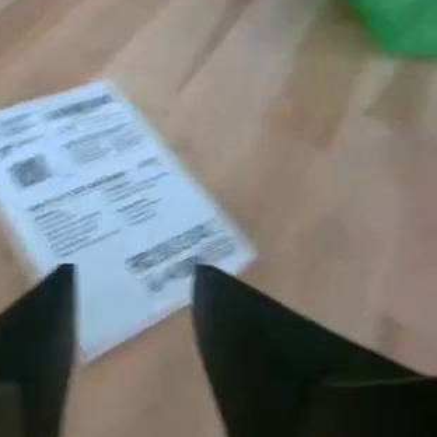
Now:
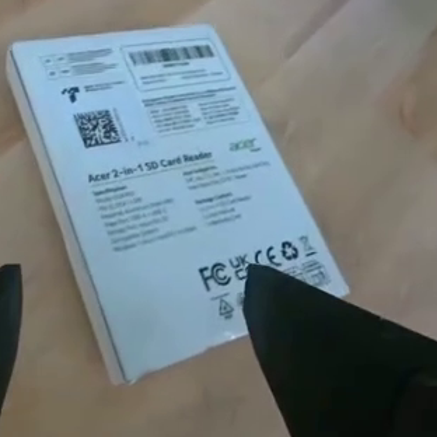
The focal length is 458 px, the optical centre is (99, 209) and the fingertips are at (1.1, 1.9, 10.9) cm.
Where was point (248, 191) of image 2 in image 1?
[159, 195]
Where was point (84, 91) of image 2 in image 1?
[15, 147]
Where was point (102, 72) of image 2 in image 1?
[28, 130]
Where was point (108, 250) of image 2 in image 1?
[54, 258]
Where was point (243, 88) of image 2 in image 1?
[143, 120]
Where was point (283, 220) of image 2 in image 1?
[191, 211]
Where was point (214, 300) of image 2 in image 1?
[144, 280]
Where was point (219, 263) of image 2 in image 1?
[144, 252]
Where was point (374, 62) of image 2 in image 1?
[252, 83]
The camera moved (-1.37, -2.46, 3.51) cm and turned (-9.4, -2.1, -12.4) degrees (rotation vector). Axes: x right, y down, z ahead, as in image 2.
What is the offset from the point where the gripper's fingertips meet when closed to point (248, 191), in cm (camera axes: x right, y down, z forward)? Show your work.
In image 1: (159, 195)
Lens distortion: small
Corrected for the turn = (159, 195) rotated by (9.4, 2.1, 12.4) degrees = (187, 135)
Disparity in x = 187 − 248 = -61 px
Pixels from centre = 187 − 99 = 88 px
Depth = (focal length × move right − pixels from centre × move ahead) ÷ disparity = (458 × (-1.37) − 88 × 3.51) ÷ (-61) = (-627.46 − 308.88) ÷ (-61) = -936.34 ÷ (-61) = 15.3 cm
Right of the camera = (x − centre x) × depth ÷ focal length = (248 − 99) × 15.3 ÷ 458 = 5.0 cm
Down from the camera = (y − centre y) × depth ÷ focal length = (191 − 209) × 15.3 ÷ 458 = -0.6 cm
From the fingertips = (right, down, depth) − fingertips = (5.0, -0.6, 15.3) − (1.1, 1.9, 10.9) = (3.9, -2.5, 4.4) cm
Between the fingers? no
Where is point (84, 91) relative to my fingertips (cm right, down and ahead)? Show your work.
In image 1: (15, 147)
Lens distortion: small
Corrected for the turn = (15, 147) rotated by (9.4, 2.1, 12.4) degrees = (53, 54)
Disparity in y = 54 − 91 = -37 px
Pixels from centre = 54 − 209 = -155 px
Depth = (focal length × move down − pixels from centre × move ahead) ÷ disparity = (458 × (-2.46) − (-155) × 3.51) ÷ (-37) = (-1126.68 − (-544.05)) ÷ (-37) = -582.63 ÷ (-37) = 15.7 cm
Right of the camera = (x − centre x) × depth ÷ focal length = (84 − 99) × 15.7 ÷ 458 = -0.5 cm
Down from the camera = (y − centre y) × depth ÷ focal length = (91 − 209) × 15.7 ÷ 458 = -4.0 cm
From the fingertips = (right, down, depth) − fingertips = (-0.5, -4.0, 15.7) − (1.1, 1.9, 10.9) = (-1.6, -5.9, 4.8) cm
Between the fingers? no
